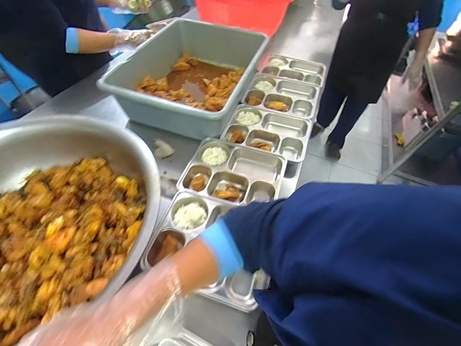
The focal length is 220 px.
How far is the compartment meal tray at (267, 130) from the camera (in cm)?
83.2
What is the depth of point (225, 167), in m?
0.675
